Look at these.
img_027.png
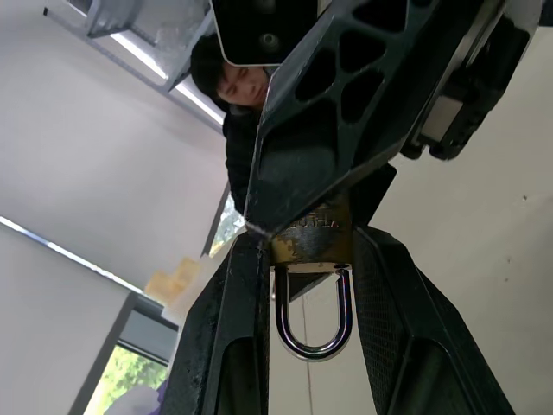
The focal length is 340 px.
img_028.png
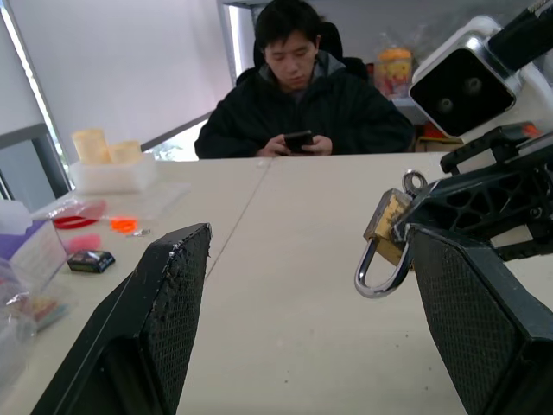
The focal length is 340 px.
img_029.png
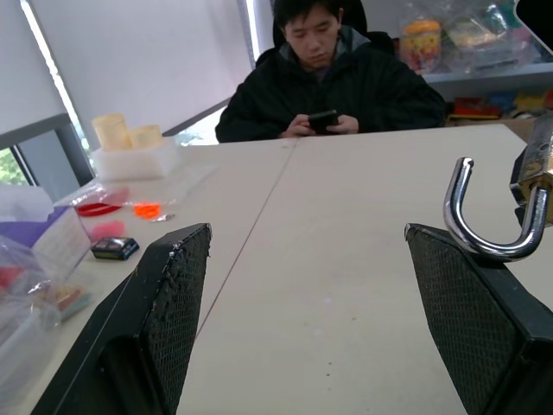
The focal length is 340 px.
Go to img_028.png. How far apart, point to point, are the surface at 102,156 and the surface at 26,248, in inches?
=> 11.0
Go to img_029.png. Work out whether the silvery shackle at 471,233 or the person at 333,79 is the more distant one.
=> person
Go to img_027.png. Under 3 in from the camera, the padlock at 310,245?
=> no
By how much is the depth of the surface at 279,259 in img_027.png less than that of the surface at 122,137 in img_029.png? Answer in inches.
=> 19.3
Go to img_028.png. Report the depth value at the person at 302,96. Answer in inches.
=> 39.4
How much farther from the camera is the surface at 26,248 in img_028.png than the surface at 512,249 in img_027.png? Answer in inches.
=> 4.5
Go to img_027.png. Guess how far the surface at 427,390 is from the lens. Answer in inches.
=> 2.4
